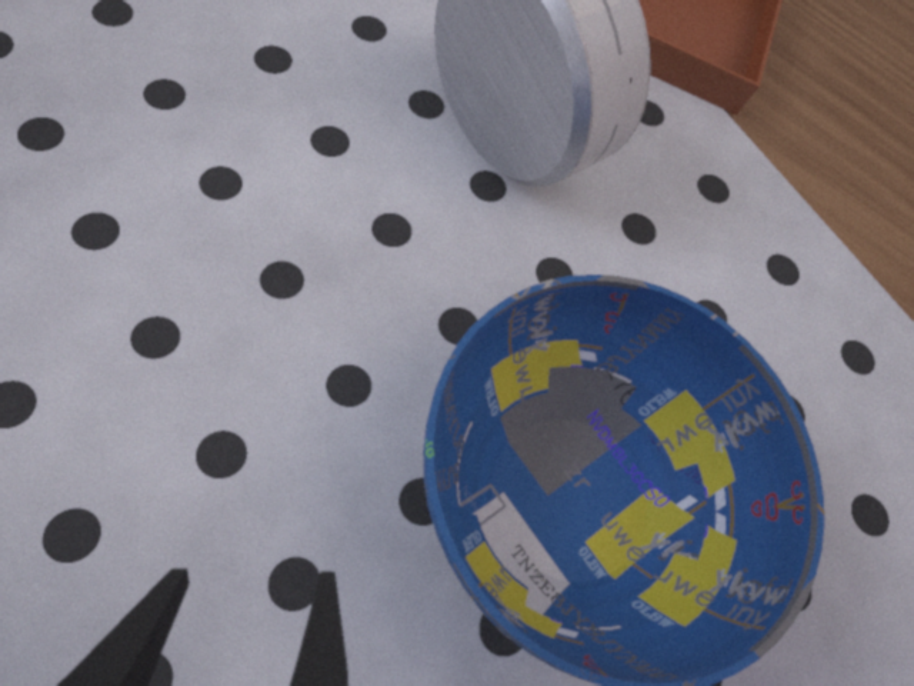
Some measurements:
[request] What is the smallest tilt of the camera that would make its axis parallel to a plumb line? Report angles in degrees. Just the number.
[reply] 27
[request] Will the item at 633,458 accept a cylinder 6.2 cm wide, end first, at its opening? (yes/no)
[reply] yes
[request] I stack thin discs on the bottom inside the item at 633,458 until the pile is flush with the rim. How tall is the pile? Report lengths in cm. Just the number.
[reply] 4.9
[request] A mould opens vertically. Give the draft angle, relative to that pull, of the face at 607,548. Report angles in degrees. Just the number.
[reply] 90
